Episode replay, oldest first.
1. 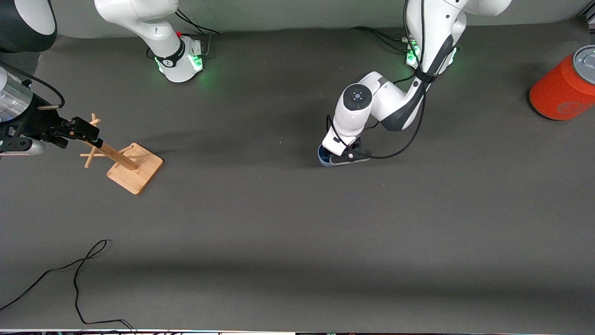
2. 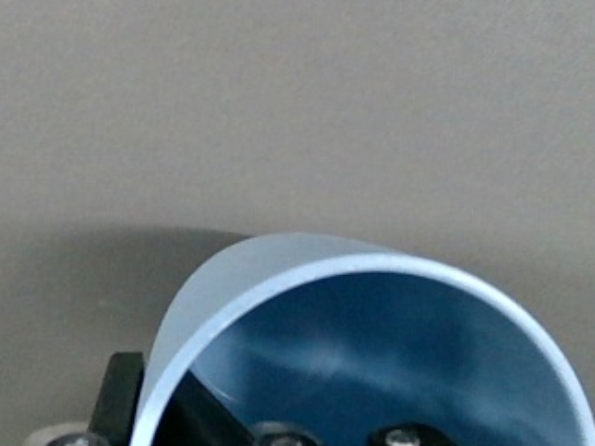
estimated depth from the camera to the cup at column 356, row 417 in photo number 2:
20.2 centimetres.
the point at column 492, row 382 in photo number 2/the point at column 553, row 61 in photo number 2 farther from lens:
The point at column 553, row 61 in photo number 2.
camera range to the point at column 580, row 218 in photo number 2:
23.3 centimetres.
